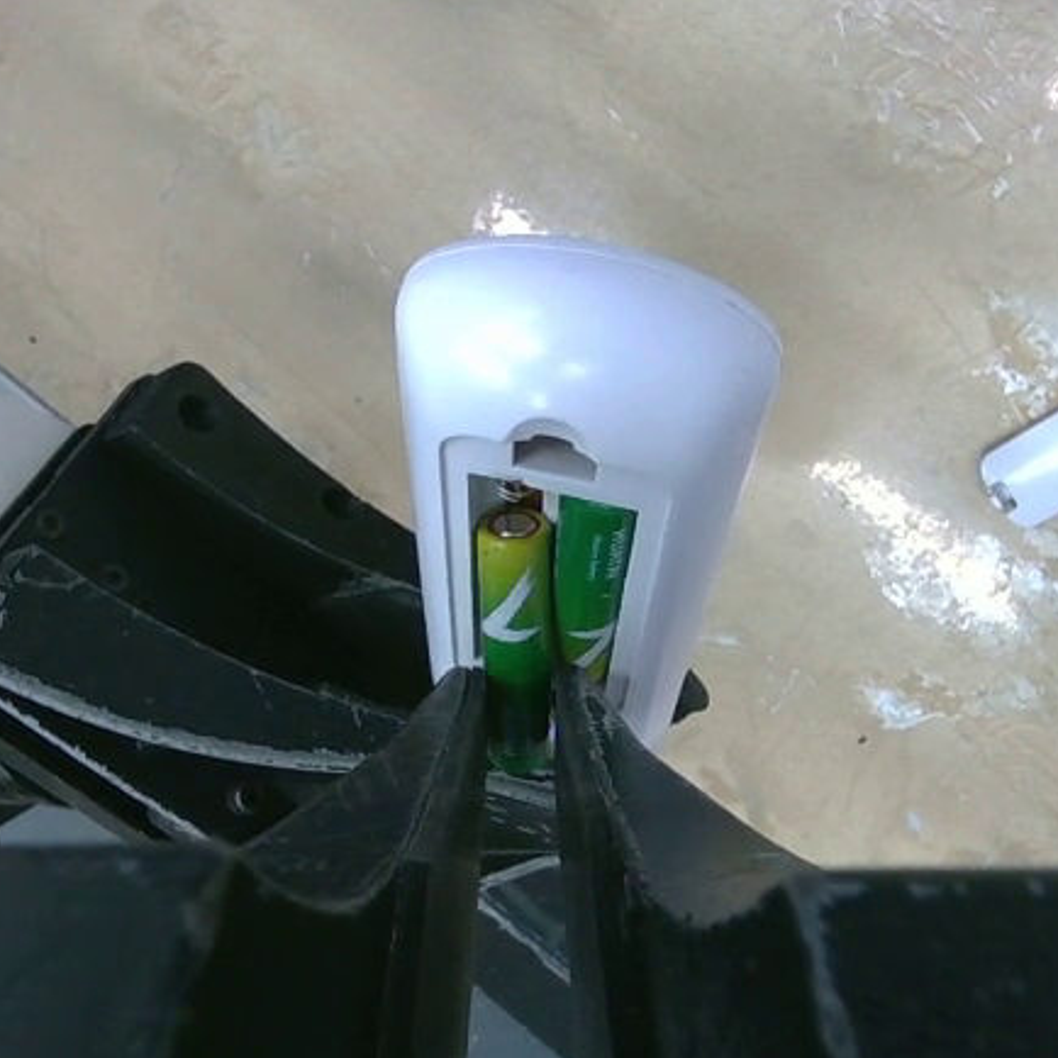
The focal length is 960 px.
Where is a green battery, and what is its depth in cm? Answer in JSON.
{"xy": [515, 532], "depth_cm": 12.9}
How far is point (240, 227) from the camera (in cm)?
38.3
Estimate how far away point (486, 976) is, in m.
0.47
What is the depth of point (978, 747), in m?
0.34
